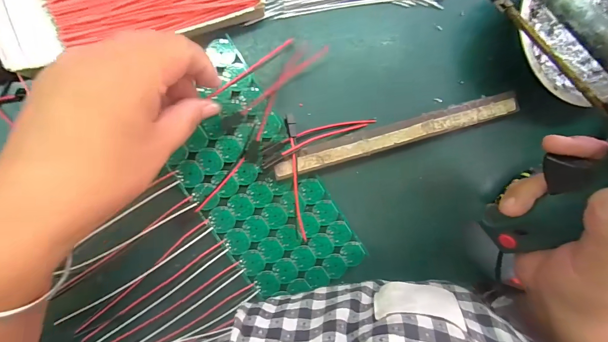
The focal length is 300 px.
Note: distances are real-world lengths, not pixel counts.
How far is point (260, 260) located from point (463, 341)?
0.152 metres

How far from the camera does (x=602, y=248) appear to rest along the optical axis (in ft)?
0.529

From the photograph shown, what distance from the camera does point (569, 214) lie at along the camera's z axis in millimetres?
182

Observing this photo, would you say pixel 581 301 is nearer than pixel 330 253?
Yes

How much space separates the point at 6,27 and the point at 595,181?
1.285ft

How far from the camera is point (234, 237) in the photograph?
250 mm

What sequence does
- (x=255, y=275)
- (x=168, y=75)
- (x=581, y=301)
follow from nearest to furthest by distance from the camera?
(x=168, y=75), (x=581, y=301), (x=255, y=275)

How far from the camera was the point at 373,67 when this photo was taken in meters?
0.269

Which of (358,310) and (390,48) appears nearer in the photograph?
(358,310)

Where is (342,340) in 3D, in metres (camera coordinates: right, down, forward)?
(0.024, 0.105, 0.189)

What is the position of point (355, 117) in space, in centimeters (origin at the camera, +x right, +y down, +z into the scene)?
(4.6, -4.7, 27.0)

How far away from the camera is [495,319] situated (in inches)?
7.97

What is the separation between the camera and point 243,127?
0.809ft

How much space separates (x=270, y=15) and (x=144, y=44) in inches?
5.23

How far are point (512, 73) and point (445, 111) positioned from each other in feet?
0.238

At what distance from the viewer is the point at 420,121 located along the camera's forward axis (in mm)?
253

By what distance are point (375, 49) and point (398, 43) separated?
22 millimetres

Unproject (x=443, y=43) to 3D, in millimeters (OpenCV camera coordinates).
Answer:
(124, -113, 272)

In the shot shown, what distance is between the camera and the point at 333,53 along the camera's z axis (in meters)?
0.260

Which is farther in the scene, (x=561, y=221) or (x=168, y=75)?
(x=561, y=221)

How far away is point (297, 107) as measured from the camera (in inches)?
10.15

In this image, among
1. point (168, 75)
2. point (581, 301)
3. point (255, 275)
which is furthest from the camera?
point (255, 275)

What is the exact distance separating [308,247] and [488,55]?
0.233 metres
